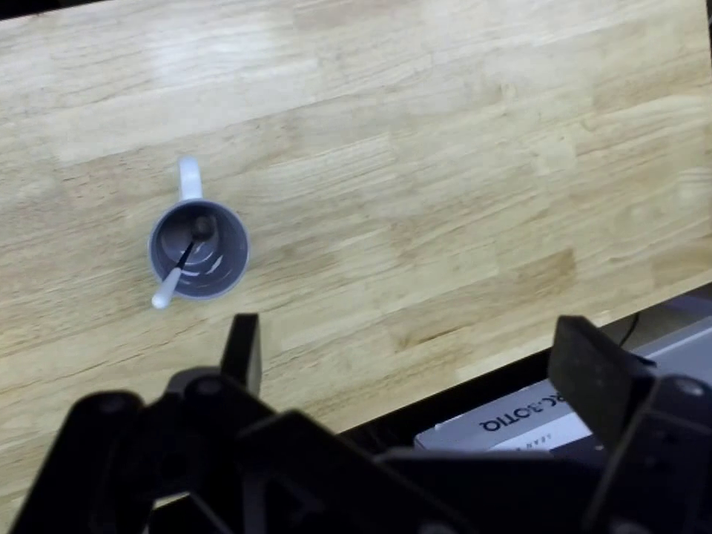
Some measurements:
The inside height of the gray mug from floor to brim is 4.5 inches.
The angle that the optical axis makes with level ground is 67 deg.
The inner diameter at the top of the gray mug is 2.9 inches.
